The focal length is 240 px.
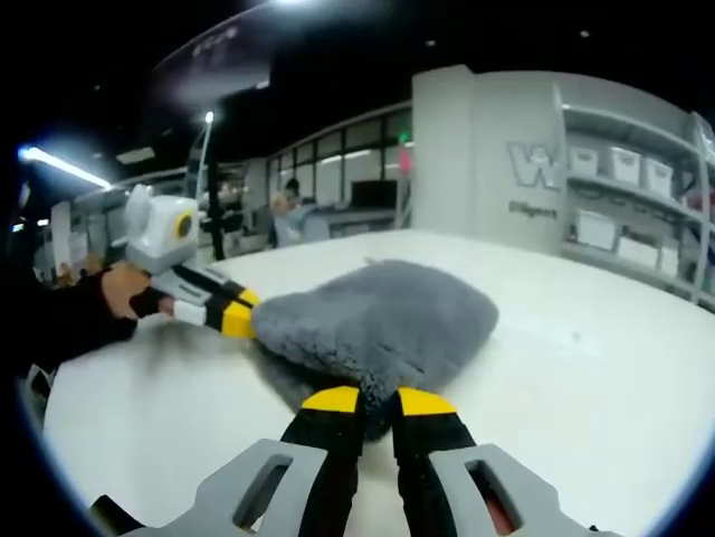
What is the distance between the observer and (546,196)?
5.977ft

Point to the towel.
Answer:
(374,323)

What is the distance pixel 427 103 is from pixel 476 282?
314.4 cm

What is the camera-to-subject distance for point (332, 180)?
467.0cm

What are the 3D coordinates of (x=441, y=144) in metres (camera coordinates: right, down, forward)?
(0.884, -1.655, 2.554)

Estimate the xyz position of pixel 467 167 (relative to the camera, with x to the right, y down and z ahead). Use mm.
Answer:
(1132, -1290, 2418)

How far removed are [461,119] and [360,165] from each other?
2.286m

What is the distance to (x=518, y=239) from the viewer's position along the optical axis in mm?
2201

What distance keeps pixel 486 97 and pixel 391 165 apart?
6.664 ft

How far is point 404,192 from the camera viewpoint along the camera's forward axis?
3.116m

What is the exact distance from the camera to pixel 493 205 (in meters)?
2.322

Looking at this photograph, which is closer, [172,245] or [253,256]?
[172,245]

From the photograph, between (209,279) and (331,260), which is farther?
(331,260)

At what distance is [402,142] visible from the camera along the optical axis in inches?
129.68

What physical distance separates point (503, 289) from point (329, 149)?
202.21 inches

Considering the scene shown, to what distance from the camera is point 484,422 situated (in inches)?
5.40

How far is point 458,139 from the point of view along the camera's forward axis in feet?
7.796

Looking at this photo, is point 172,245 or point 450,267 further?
point 450,267
